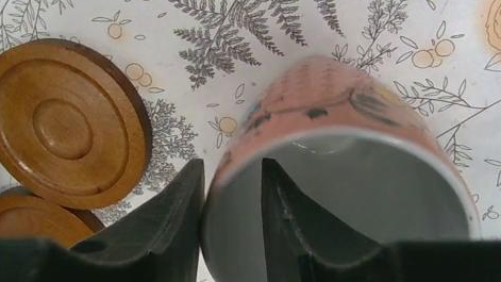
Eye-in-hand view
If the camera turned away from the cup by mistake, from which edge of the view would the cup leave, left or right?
right
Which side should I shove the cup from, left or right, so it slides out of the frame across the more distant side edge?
right
